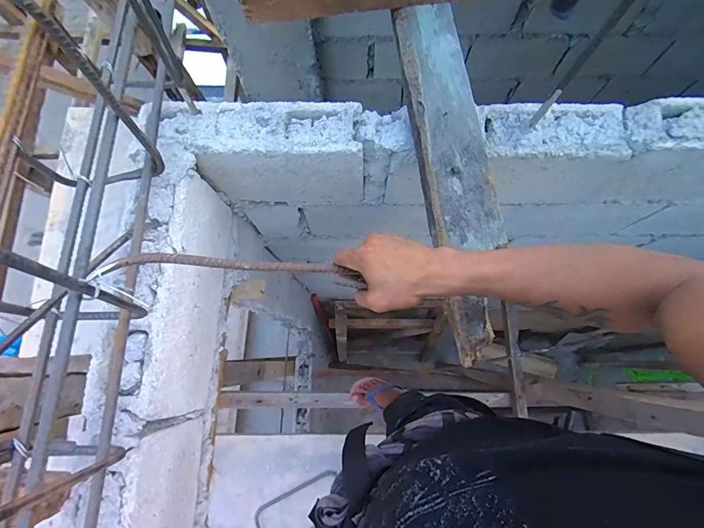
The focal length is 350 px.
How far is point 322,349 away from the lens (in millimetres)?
2704

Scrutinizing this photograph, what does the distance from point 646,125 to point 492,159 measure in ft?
0.817

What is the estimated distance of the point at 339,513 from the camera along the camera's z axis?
1.339 ft

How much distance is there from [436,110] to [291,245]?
0.631 m

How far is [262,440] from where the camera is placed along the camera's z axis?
1225mm

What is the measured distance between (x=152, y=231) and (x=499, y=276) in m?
0.499

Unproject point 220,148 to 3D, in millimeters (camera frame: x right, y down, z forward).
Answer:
(-214, -188, 582)

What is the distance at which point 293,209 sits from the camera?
2.679ft

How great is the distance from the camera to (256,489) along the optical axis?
1203 millimetres

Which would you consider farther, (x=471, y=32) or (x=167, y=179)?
(x=471, y=32)

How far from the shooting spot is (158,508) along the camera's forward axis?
505 millimetres

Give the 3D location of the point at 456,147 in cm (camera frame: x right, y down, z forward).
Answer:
(15.3, -17.0, 51.5)

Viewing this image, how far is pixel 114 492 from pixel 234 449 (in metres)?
0.859

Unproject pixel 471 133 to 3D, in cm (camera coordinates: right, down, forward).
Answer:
(17.7, -19.3, 52.1)

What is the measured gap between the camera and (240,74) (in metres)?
1.528

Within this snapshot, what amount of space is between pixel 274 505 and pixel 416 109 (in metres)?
1.288

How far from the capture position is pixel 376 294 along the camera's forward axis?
35.2 cm

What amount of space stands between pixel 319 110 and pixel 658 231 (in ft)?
3.179

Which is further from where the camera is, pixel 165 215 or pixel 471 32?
pixel 471 32

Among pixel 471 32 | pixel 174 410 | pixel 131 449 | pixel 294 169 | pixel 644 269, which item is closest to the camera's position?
pixel 644 269

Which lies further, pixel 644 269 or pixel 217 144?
pixel 217 144

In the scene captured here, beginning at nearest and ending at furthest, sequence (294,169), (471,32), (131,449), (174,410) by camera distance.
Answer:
1. (131,449)
2. (174,410)
3. (294,169)
4. (471,32)

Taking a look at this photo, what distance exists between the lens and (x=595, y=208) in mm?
803
